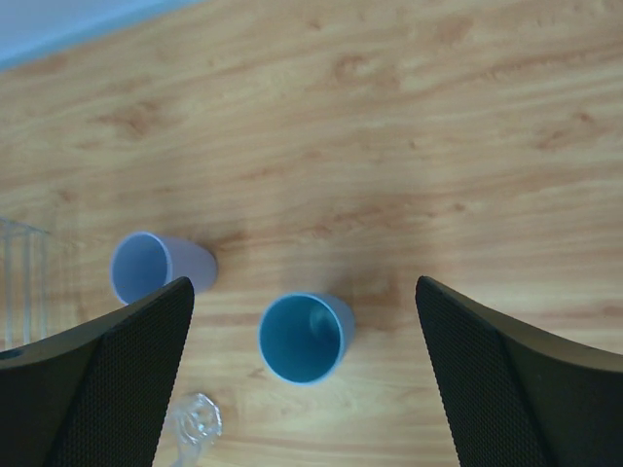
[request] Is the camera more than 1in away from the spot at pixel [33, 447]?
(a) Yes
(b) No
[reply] a
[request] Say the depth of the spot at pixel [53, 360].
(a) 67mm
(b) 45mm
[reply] a
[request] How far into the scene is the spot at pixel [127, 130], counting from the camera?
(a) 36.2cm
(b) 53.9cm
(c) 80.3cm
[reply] b
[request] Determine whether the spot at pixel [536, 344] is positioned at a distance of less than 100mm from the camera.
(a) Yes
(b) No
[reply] a
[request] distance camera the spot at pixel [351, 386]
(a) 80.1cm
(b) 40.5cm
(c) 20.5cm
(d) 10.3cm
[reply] b
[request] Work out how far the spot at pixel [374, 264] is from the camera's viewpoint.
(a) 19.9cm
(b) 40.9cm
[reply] b
